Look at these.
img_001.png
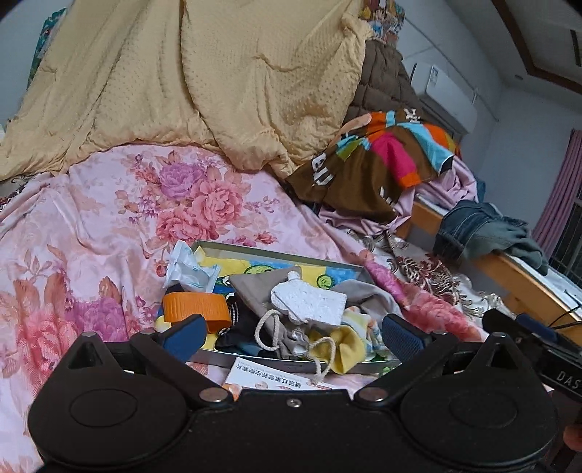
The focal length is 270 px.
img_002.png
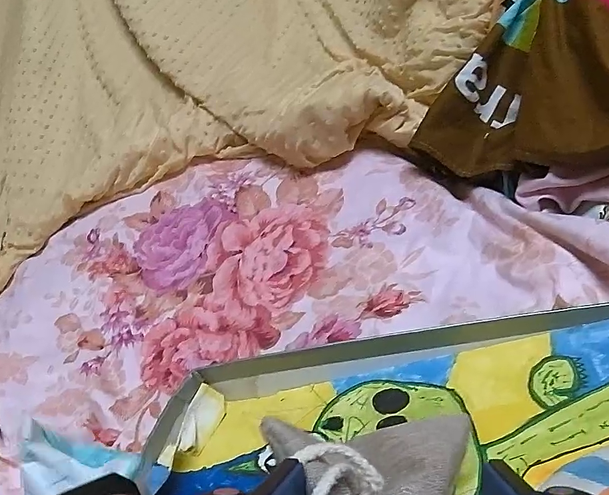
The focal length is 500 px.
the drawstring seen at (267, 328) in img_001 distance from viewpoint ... 33 cm
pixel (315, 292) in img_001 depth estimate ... 36 cm
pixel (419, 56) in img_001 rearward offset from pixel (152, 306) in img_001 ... 99 cm
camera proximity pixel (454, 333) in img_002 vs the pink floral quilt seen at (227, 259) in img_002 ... pixel (454, 333) in img_002
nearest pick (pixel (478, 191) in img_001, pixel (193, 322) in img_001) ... pixel (193, 322) in img_001
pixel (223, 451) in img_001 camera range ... 4 cm
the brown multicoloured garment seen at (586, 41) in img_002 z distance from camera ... 40 cm
